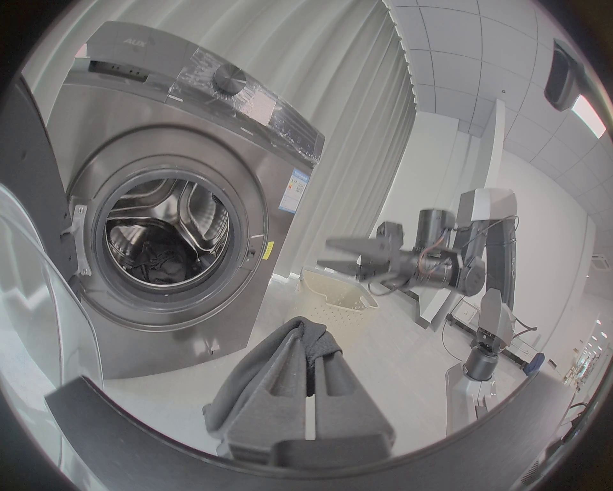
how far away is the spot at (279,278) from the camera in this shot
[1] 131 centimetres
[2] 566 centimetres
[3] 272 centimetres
[1] 131 centimetres
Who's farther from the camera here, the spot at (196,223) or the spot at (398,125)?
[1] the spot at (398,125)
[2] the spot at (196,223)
[1] the spot at (398,125)
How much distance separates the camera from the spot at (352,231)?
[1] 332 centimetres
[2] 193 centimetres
[2] 193 centimetres
